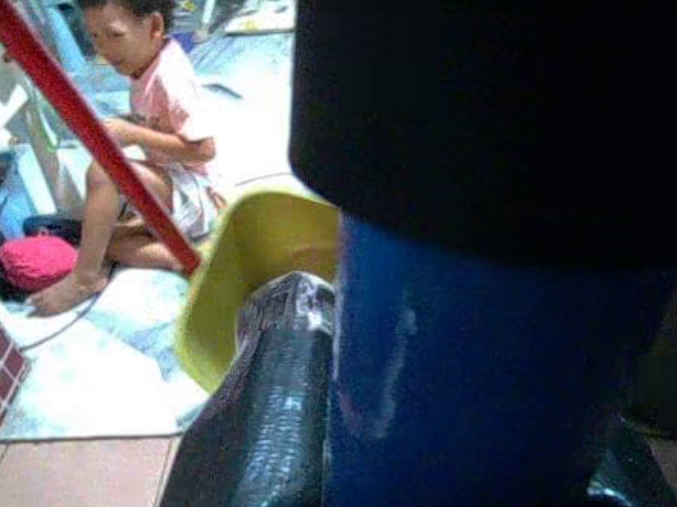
Question: The point at (328,474) — depth in mm? A rough figure will do. Digits only.
Answer: 55

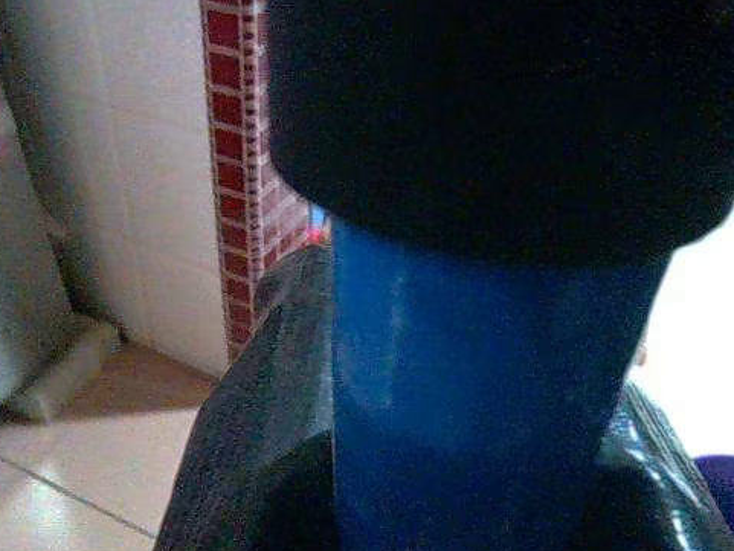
Question: The point at (641,463) — depth in mm? A rough figure will do. Digits only.
Answer: 62

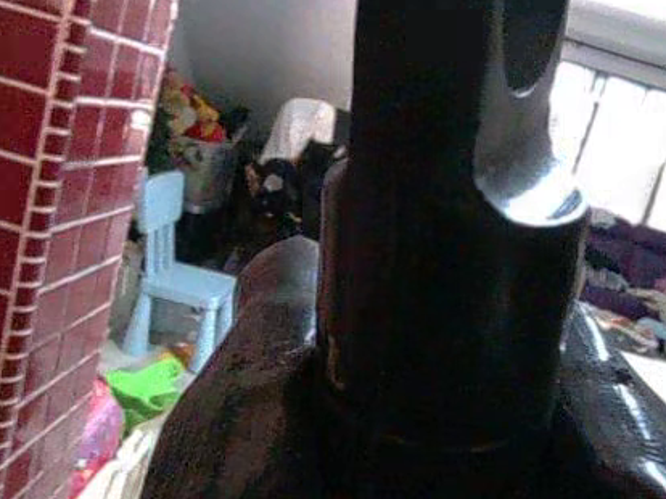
Question: The point at (415,401) — depth in mm? A rough figure will do. Digits only.
Answer: 57

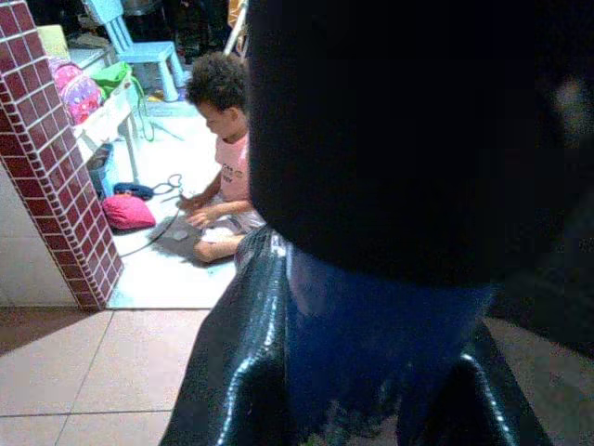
Question: The point at (71,113) — depth in mm? A rough figure will do. Digits only.
Answer: 1049

